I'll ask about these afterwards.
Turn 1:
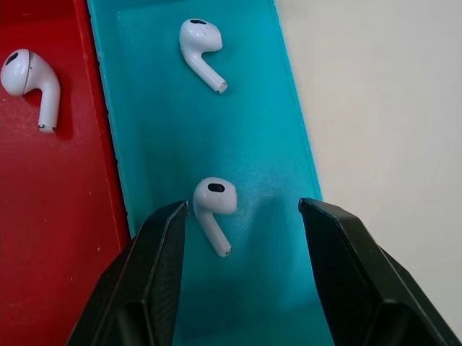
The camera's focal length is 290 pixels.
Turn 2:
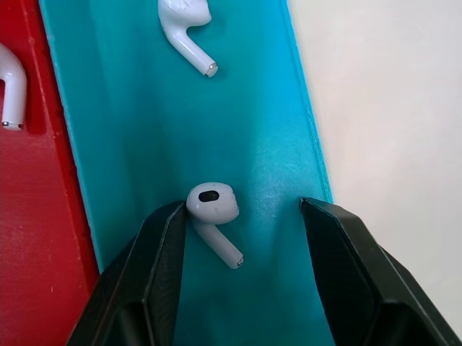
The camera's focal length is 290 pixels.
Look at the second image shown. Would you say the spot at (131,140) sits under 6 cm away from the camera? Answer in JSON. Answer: {"result": false}
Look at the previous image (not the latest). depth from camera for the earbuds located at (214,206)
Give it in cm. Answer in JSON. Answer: {"result_cm": 11.1}
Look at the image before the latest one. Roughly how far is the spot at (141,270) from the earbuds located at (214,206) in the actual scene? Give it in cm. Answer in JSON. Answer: {"result_cm": 5.1}
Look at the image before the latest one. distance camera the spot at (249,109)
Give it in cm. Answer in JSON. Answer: {"result_cm": 13.6}
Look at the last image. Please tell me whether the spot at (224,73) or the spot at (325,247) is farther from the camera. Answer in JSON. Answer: {"result": "spot at (224,73)"}
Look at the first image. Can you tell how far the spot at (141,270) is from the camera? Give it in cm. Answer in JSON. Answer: {"result_cm": 6.2}
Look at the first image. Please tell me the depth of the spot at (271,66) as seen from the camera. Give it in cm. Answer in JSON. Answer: {"result_cm": 14.1}
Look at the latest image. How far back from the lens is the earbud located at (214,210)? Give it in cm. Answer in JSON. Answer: {"result_cm": 9.1}
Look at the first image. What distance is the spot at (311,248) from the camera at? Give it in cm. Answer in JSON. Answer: {"result_cm": 9.3}
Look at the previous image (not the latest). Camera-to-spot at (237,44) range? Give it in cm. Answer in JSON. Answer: {"result_cm": 14.1}
